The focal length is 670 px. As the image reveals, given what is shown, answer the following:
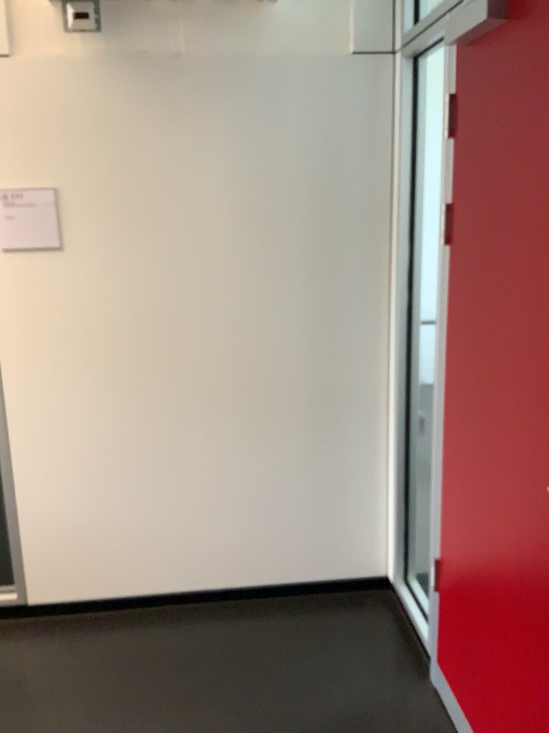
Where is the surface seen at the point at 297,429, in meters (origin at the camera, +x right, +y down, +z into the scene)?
(0.09, 0.25, 2.73)

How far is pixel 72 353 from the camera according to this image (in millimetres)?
2558

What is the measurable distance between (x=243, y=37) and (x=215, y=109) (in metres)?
0.27

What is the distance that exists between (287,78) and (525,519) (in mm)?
1719

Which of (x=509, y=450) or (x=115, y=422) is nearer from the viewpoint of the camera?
(x=509, y=450)

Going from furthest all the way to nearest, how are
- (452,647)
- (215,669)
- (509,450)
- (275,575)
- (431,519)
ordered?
(275,575), (215,669), (431,519), (452,647), (509,450)

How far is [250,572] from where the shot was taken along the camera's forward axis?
2859mm

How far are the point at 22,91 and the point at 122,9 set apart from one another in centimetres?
45

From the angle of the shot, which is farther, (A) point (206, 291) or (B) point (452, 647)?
(A) point (206, 291)

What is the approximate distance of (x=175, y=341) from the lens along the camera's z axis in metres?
2.59

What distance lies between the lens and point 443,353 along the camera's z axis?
6.60ft

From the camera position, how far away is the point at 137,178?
2438mm

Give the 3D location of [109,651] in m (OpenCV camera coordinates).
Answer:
(-0.62, 1.07, 2.55)

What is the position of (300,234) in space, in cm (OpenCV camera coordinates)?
(10, -50, 255)

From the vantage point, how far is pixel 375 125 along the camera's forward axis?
249 centimetres

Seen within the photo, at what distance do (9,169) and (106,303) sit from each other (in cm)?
58

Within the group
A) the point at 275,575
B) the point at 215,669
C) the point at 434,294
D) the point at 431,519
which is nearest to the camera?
the point at 431,519

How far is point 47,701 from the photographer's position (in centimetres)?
230

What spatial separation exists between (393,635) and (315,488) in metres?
0.63

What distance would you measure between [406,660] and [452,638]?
0.43 meters

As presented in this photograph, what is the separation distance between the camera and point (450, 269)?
1.90m

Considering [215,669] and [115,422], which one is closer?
[215,669]

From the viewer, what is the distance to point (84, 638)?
2.63m
